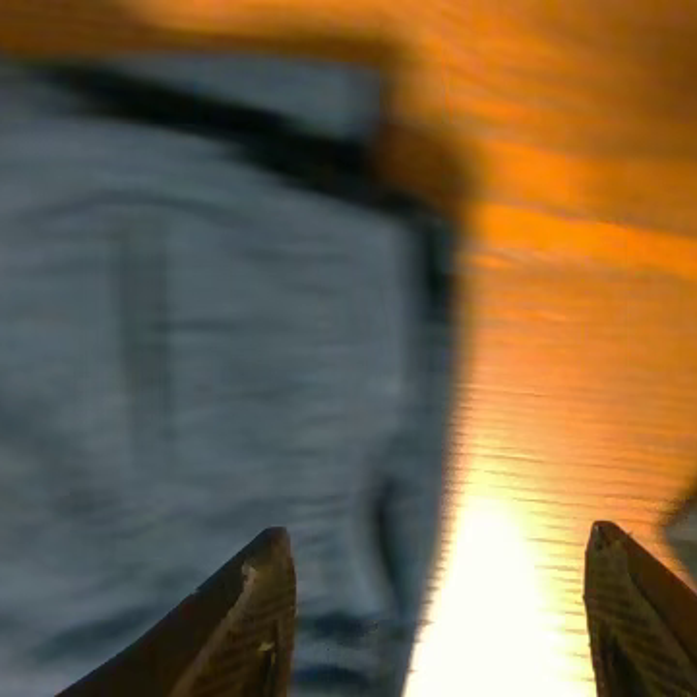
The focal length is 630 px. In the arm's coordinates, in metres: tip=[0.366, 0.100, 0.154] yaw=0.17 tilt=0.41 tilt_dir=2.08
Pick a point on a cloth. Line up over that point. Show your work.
Cloth: at (138, 277)
Spot straight below the gripper: (495, 415)
Error right in the image ≈ -0.150 m
Error up in the image ≈ 0.056 m
Image right, in the arm's axes = (cos(yaw), sin(yaw)) = (cos(0.17), sin(0.17)) = (0.986, 0.169)
Image up, in the arm's axes = (-sin(yaw), cos(yaw)) = (-0.169, 0.986)
Move = error right × image right + error up × image up = -0.150 × (0.986, 0.169) + 0.056 × (-0.169, 0.986) = (-0.157, 0.030) m
Goal = tip + move = (0.366, 0.100) + (-0.157, 0.030) = (0.209, 0.130) m
Distance to move = √((-0.157)² + 0.030²) = 0.160 m
Lined up before the move (within 0.02 m)? 0.160 ≥ 0.02, so no
